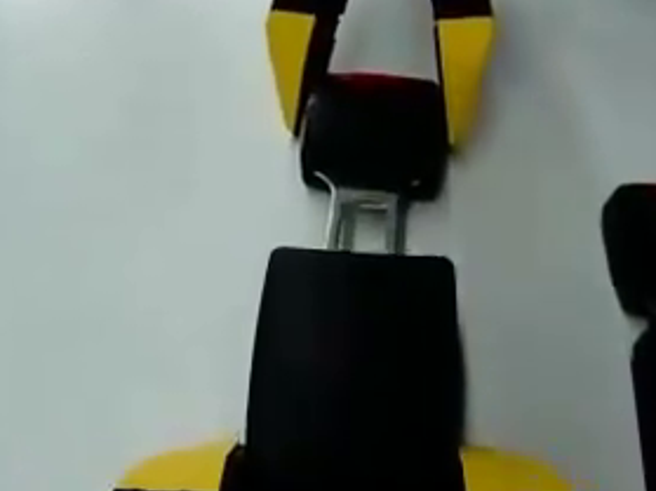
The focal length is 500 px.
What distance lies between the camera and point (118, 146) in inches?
7.88

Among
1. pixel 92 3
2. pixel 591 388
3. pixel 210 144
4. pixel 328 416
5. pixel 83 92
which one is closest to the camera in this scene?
pixel 328 416

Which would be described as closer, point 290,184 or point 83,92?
point 290,184

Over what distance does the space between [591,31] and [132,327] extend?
292 mm

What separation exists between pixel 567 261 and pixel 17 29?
362mm

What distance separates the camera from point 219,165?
0.191 metres

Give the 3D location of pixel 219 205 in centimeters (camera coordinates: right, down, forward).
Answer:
(-4.0, -1.4, 17.9)

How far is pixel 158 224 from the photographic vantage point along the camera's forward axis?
0.574 ft

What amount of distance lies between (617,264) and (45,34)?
0.342 meters

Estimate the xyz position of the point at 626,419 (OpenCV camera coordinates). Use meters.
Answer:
(0.092, 0.055, 0.127)

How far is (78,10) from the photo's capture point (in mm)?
282

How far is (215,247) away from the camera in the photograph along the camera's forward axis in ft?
0.554

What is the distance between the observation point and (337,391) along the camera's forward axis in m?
0.105

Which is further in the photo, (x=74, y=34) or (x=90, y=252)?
(x=74, y=34)

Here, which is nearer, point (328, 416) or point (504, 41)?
point (328, 416)

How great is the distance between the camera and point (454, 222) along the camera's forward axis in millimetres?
172

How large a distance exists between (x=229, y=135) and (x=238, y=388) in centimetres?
10.8

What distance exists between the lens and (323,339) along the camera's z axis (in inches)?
4.38

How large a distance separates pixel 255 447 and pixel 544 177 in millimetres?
149

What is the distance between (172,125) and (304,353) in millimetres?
138

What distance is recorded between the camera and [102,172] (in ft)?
0.629

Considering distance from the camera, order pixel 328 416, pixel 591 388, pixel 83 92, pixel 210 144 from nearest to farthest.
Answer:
pixel 328 416, pixel 591 388, pixel 210 144, pixel 83 92

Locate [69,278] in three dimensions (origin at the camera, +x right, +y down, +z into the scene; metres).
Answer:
(-0.093, 0.013, 0.162)
